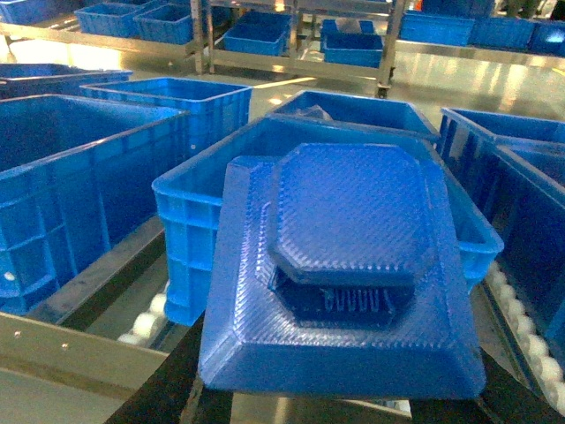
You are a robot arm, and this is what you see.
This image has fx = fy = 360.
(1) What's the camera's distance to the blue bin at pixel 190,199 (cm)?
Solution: 32.2 centimeters
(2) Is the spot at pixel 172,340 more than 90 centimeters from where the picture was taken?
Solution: no
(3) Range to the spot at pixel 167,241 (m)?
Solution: 0.358 meters
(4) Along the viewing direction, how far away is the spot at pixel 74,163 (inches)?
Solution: 16.1 inches
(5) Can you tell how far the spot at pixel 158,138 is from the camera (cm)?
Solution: 60.3 centimeters
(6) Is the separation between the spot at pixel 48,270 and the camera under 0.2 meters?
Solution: no
